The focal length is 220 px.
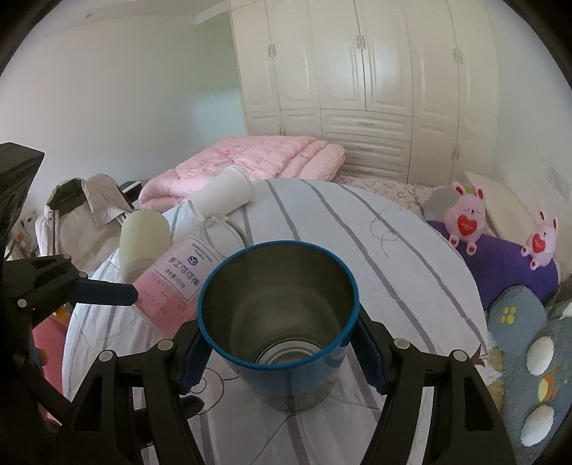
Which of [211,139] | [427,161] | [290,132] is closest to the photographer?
[427,161]

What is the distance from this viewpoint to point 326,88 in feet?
4.824

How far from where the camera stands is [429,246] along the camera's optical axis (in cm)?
23.7

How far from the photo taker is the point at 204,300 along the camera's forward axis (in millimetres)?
90

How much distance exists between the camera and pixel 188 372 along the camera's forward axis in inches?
2.58

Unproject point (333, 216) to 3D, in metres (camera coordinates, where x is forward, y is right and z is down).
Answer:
(0.312, 0.073, -0.042)

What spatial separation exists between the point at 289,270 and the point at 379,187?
1.375 meters

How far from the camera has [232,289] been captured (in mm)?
108

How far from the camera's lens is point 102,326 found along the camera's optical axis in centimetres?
18.6

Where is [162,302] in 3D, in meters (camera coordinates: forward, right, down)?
(0.152, -0.094, 0.045)

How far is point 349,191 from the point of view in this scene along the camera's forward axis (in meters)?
0.369

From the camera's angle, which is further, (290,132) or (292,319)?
(290,132)

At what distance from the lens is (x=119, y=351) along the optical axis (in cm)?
16.5

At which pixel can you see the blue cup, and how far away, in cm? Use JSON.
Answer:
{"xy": [279, 322], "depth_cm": 13.3}

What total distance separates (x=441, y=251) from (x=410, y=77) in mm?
1718

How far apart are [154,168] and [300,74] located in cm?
184.7

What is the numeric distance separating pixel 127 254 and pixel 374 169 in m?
1.911

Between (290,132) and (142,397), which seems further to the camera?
(290,132)
